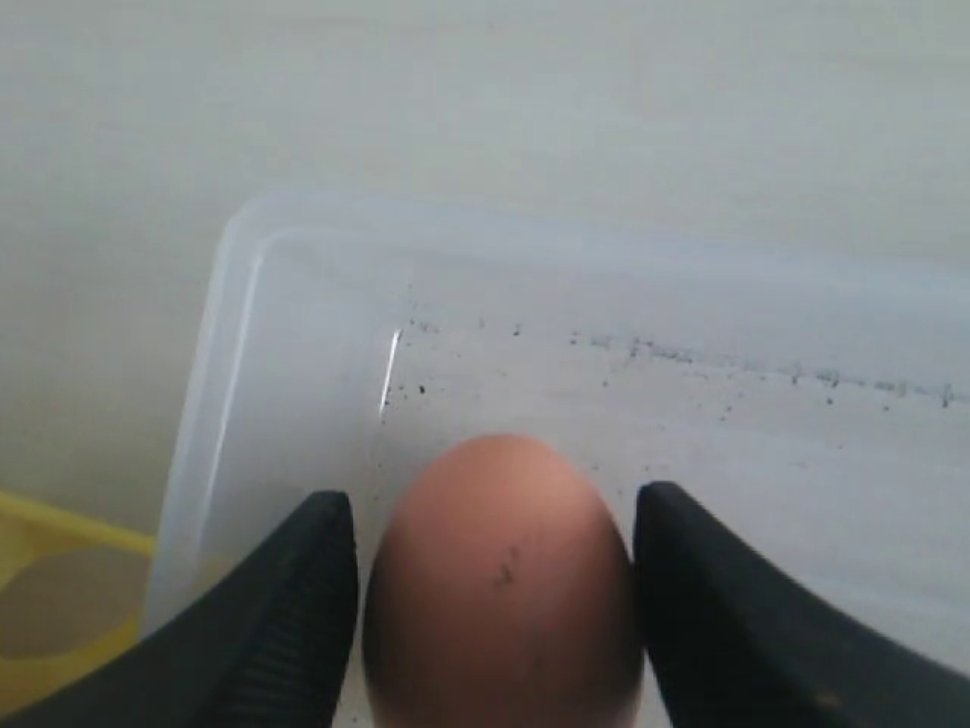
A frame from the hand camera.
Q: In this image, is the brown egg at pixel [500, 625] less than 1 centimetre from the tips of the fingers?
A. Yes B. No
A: B.
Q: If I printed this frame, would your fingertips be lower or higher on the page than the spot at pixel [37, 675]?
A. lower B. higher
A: B.
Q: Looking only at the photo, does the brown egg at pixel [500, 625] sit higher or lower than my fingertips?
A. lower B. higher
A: A.
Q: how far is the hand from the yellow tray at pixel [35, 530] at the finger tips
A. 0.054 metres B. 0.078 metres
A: B.
